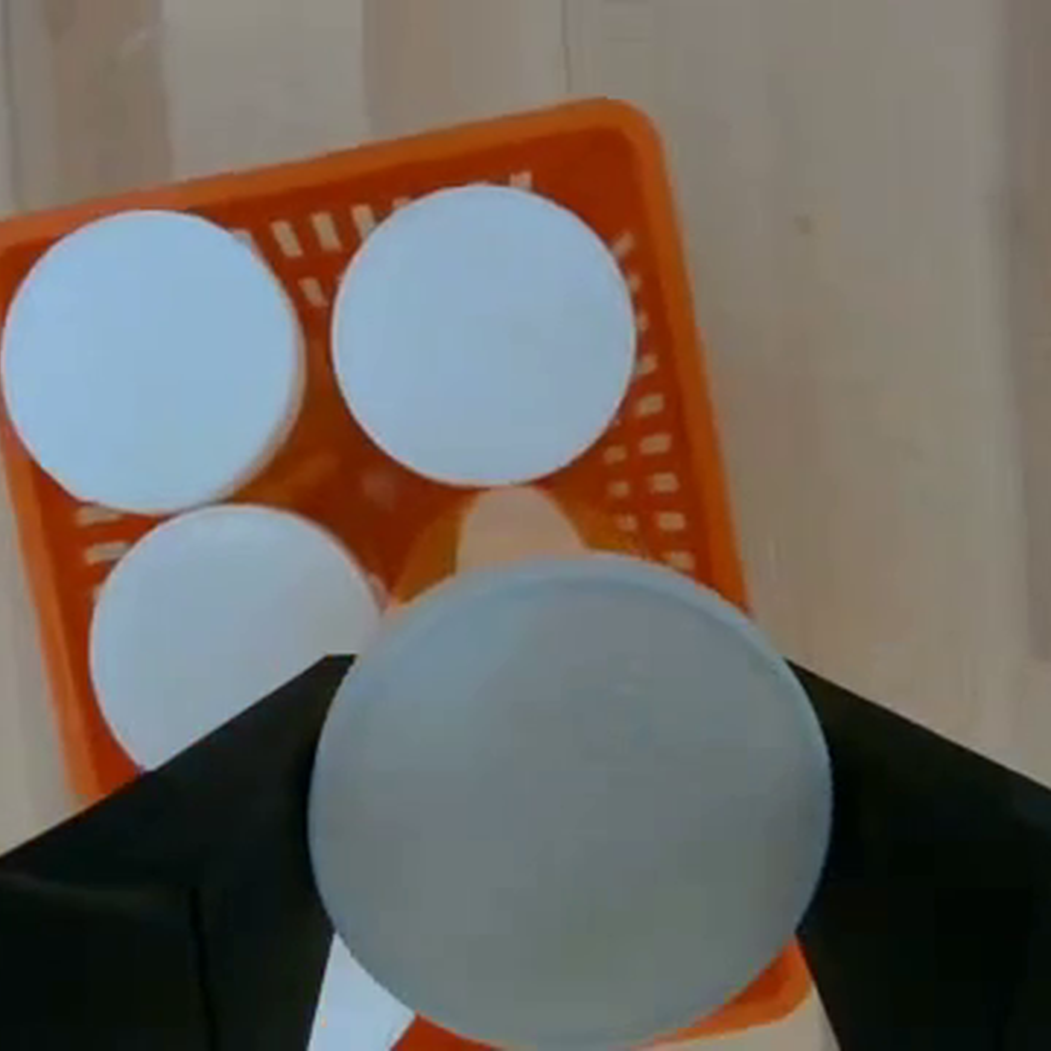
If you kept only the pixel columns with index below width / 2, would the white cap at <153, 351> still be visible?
yes
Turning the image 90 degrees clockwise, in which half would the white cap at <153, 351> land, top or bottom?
top
